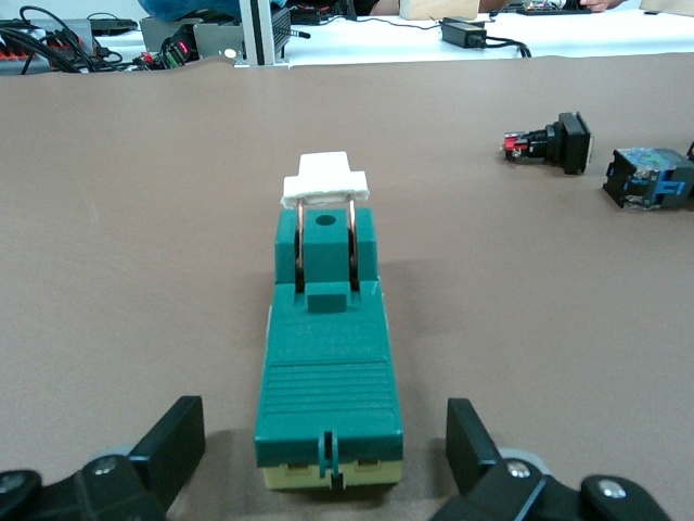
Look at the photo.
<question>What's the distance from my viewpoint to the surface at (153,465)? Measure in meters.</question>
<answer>0.115 m.</answer>
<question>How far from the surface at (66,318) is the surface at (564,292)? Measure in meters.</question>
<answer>0.244 m.</answer>
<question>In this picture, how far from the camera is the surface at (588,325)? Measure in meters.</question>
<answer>0.193 m.</answer>
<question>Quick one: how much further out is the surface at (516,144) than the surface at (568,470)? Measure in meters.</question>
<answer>0.200 m.</answer>
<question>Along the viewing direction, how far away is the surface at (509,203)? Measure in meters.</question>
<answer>0.287 m.</answer>
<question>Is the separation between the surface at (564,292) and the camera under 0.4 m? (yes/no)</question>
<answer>Yes.</answer>
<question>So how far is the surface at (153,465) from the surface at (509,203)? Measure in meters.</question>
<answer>0.256 m.</answer>
